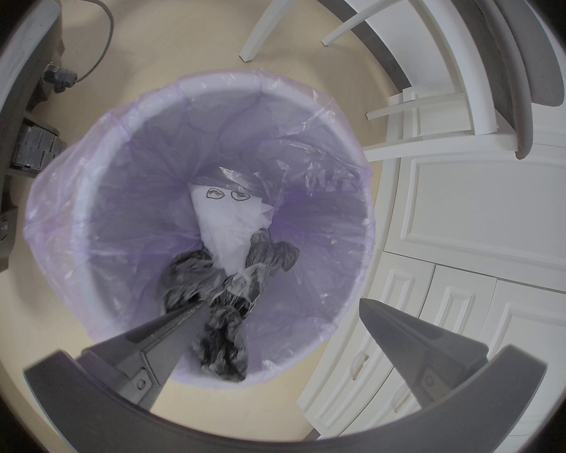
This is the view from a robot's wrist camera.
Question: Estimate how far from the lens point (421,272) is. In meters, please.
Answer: It's about 0.386 meters away.

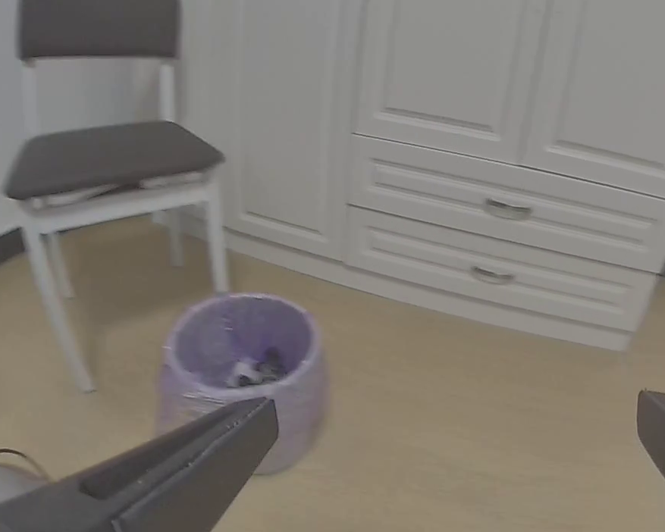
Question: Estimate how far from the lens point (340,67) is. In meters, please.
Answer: It's about 0.857 meters away.

